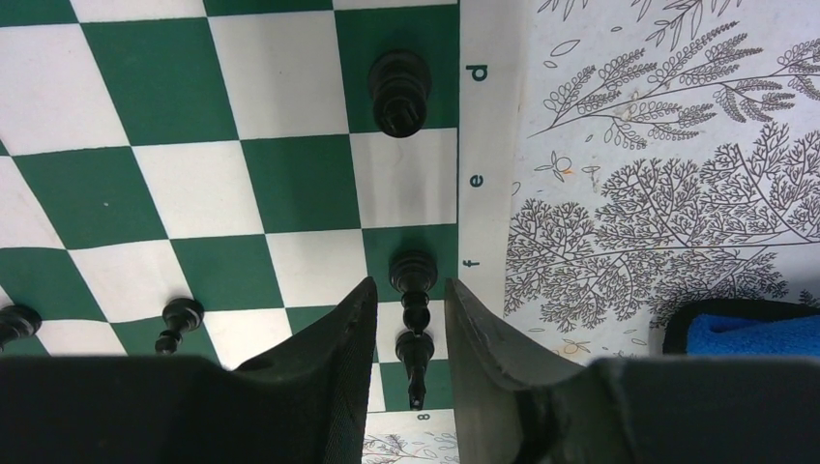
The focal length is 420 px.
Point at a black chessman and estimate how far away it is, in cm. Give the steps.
Location: (414, 271)
Edges: (412, 251), (412, 409)
Apparent span = 409 - 251 = 158 px
Real span: about 6.5 cm
Distance from the camera = focal length * real span / apparent span = 420 * 6.5 / 158 = 17.3 cm
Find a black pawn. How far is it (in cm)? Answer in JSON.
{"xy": [183, 313], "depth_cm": 16.9}
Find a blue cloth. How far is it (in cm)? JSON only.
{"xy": [718, 335], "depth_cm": 16.8}
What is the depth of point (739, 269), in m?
0.179
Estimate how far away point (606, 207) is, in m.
0.161
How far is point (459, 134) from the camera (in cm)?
14.2
